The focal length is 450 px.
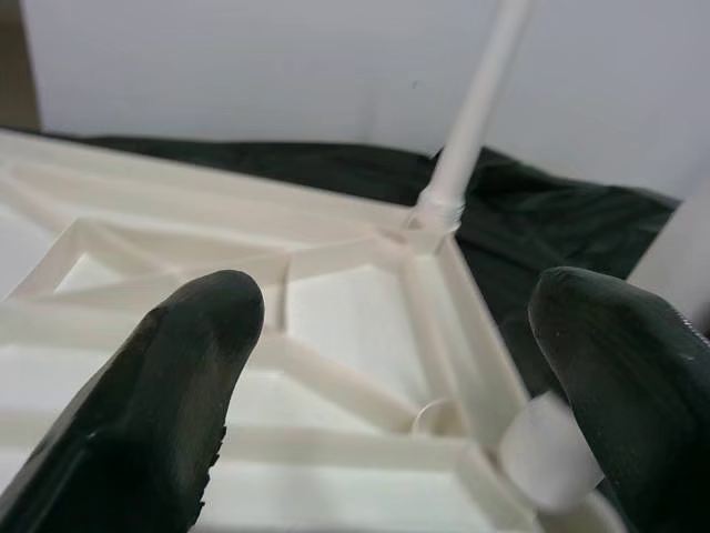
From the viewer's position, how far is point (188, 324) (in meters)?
0.073

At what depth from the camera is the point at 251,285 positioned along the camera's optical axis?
0.098 meters

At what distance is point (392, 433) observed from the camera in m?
0.257

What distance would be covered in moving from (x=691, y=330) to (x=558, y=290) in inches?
1.03

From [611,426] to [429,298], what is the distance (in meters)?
0.287

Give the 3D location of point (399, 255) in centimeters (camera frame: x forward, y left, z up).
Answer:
(41.6, -3.6, 0.9)

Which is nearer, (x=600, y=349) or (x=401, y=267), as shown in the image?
(x=600, y=349)

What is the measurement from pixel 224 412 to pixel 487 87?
38.9 centimetres

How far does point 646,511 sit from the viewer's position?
0.067 meters

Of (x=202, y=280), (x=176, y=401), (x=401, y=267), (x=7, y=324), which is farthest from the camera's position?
(x=401, y=267)

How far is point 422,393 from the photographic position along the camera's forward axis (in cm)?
28.4

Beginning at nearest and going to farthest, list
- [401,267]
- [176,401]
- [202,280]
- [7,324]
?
1. [176,401]
2. [202,280]
3. [7,324]
4. [401,267]

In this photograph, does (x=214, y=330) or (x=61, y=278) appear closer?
(x=214, y=330)

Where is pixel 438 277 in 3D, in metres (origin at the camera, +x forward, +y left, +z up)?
(0.393, -0.068, -0.010)

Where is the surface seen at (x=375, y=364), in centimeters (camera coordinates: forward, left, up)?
(29.3, -0.9, -6.4)

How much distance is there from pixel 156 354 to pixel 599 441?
0.075 m

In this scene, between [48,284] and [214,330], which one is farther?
[48,284]

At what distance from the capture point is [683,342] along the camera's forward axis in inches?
2.54

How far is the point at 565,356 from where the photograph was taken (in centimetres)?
8.9

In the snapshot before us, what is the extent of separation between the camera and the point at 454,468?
0.241m

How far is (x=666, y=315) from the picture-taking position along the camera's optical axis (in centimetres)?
7.0

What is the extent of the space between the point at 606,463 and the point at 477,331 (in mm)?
258
